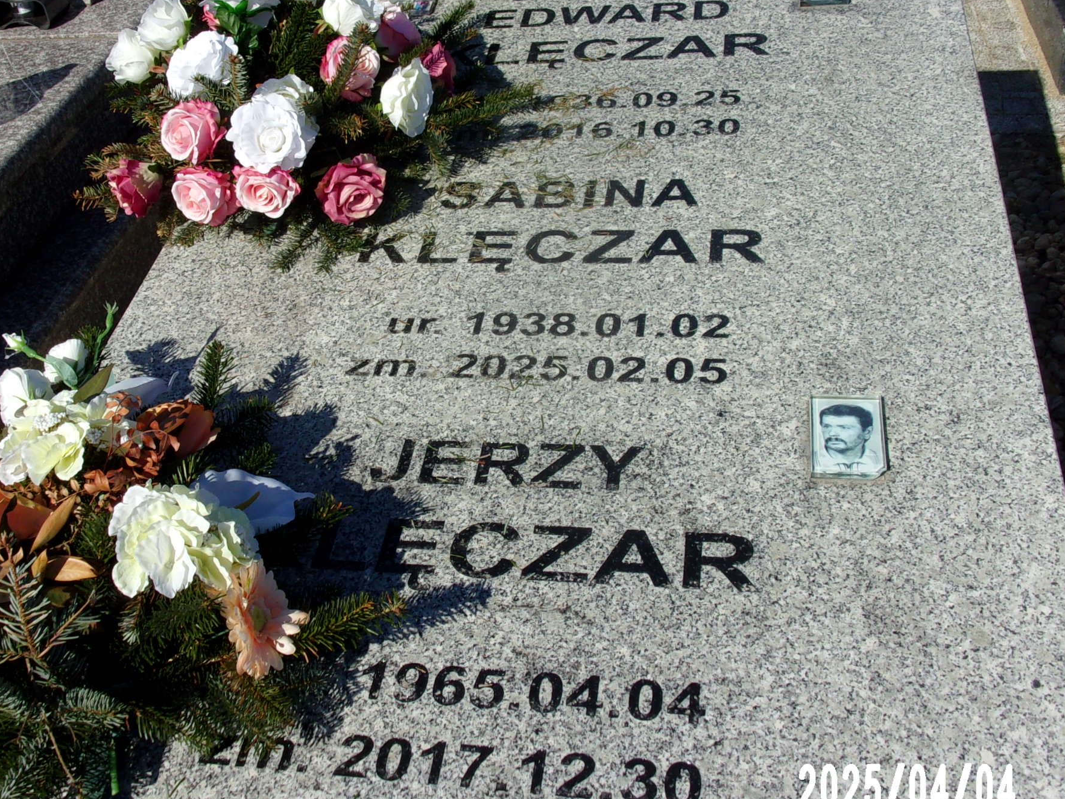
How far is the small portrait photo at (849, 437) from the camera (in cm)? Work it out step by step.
Edges: (849, 397), (849, 479)
True size ≈ 7.3 cm
Size in pixels = 479 - 397 = 82 px
Focal length ≈ 1270 px
Distance = focal length · true size / size in pixels = 1270 · 7.3 / 82 = 113.1 cm
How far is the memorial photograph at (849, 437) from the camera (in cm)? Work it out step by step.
Edges: (848, 397), (848, 479)
True size ≈ 7.3 cm
Size in pixels = 479 - 397 = 82 px
Distance = focal length · true size / size in pixels = 1270 · 7.3 / 82 = 113.1 cm
